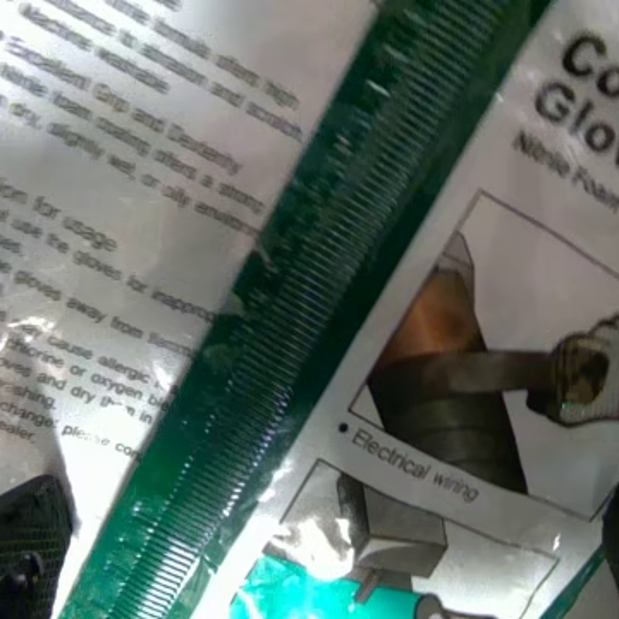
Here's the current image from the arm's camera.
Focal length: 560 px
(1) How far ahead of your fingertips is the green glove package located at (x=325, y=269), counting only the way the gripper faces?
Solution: 1.3 cm
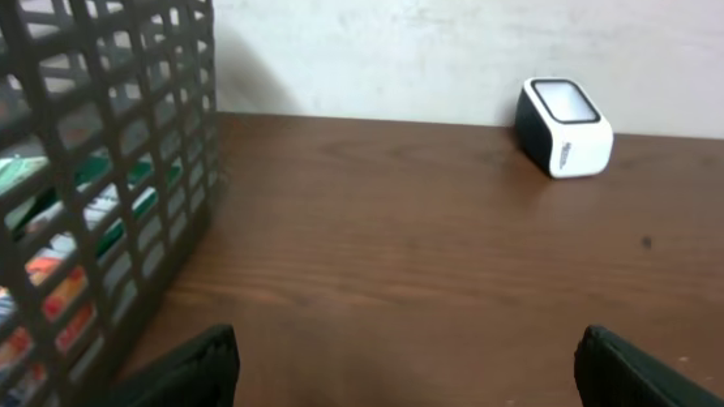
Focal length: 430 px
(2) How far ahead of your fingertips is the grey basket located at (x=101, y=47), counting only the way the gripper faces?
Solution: 14.0 cm
